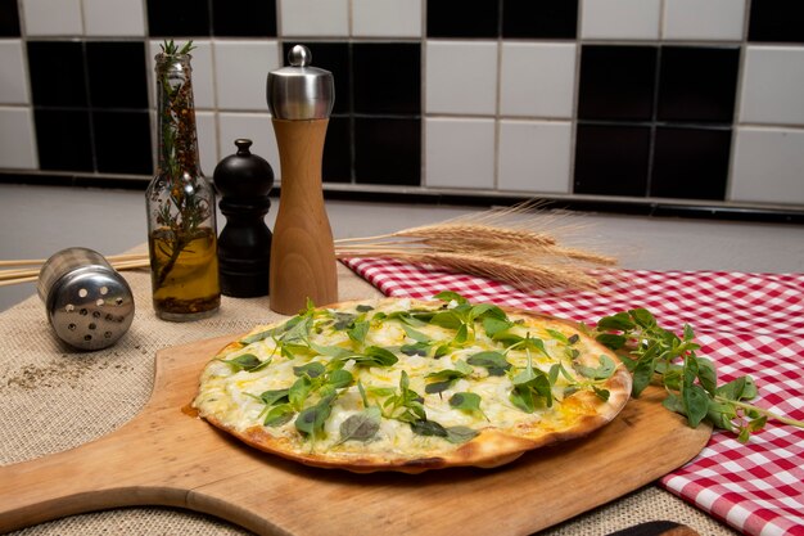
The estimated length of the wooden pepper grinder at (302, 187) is 23.2 centimeters.
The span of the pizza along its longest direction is 29.8 centimeters.
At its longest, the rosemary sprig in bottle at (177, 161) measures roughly 20.7 centimeters.
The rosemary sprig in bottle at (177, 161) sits 114.6 centimeters from the camera.
